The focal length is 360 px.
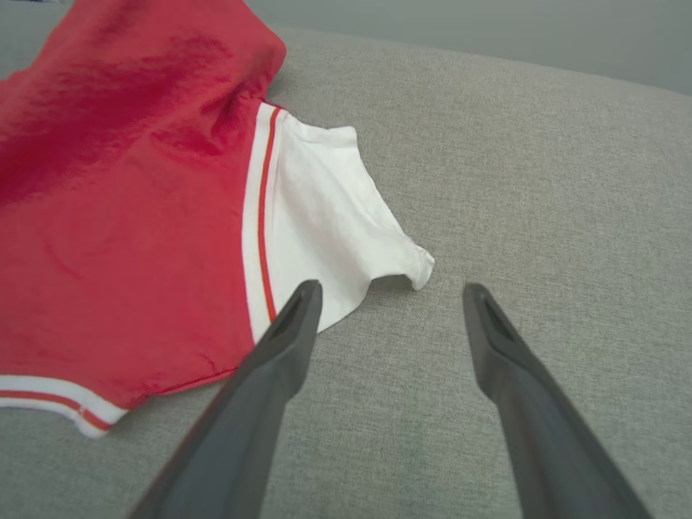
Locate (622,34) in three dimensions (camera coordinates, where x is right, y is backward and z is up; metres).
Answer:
(0.372, -0.429, 0.305)

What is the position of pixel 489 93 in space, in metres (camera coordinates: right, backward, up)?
(0.122, -0.287, 0.141)

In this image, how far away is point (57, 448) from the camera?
16.6 cm

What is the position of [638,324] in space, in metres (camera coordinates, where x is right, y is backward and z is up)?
(0.165, -0.182, -0.037)

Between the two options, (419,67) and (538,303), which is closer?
(538,303)

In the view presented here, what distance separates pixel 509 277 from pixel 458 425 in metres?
0.087

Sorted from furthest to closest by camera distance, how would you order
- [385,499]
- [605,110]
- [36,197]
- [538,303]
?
[605,110] > [36,197] > [538,303] > [385,499]

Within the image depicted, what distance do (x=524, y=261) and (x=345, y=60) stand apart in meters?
0.233

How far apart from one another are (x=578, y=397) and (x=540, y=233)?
0.097 metres

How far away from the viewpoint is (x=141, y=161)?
0.214 meters

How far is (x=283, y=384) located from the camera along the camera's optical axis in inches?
3.12

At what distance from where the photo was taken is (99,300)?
18.7 centimetres

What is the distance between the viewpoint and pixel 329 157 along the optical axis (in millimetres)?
223

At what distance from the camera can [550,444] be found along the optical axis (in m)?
0.059

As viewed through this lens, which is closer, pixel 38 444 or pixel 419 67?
pixel 38 444

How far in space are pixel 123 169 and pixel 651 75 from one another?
2.156 ft

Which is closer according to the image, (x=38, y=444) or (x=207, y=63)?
(x=38, y=444)

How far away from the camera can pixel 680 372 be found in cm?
17.0

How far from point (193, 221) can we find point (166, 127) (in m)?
0.060

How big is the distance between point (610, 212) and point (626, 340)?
90 millimetres

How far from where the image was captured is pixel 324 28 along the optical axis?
543mm

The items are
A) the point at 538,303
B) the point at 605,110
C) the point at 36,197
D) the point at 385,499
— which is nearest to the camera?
the point at 385,499

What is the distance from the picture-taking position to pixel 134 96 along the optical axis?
21.1cm
